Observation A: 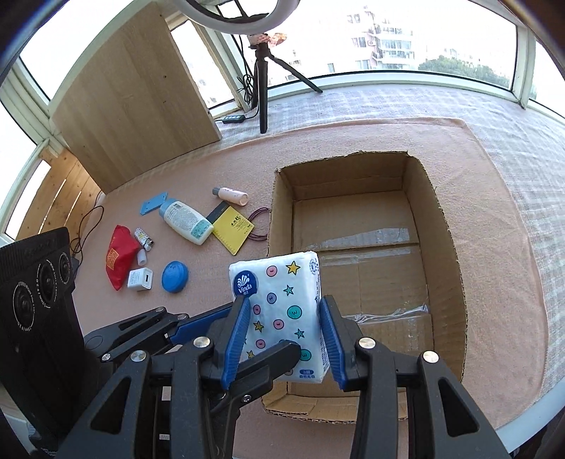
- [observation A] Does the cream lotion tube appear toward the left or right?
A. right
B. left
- B
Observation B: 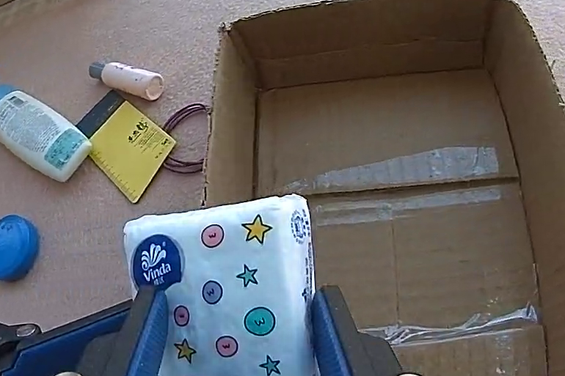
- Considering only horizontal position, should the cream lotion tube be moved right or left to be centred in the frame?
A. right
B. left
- A
